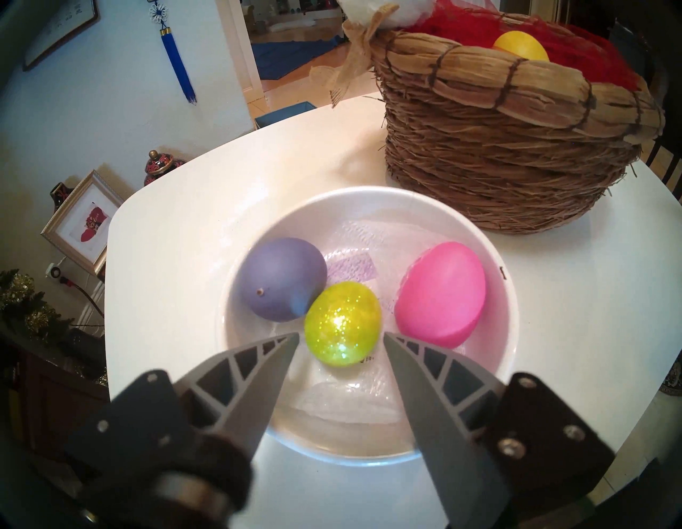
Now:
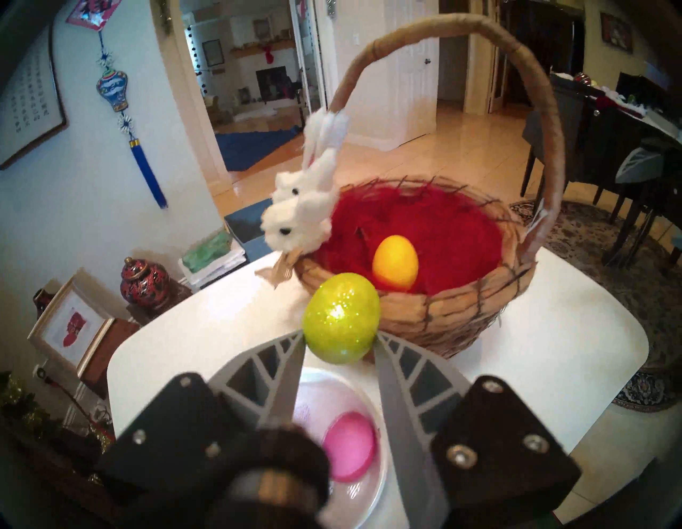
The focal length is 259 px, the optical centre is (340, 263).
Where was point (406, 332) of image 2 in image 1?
[551, 128]
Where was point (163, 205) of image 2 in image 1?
[192, 99]
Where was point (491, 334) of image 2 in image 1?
[600, 212]
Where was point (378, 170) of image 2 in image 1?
hidden
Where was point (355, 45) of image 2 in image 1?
out of view
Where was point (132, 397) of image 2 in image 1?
[133, 248]
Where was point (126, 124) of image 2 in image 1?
[158, 13]
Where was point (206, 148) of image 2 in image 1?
[239, 51]
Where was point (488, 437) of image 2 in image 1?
on the gripper
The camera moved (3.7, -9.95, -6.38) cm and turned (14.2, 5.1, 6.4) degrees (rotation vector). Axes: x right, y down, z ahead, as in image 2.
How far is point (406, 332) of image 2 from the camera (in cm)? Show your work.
Same point in image 1: (551, 128)
Lens distortion: too large to triangulate
Estimated depth ≈ 19.0 cm
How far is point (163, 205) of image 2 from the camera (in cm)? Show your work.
Same point in image 1: (192, 99)
Lens distortion: too large to triangulate
Estimated depth ≈ 116.7 cm
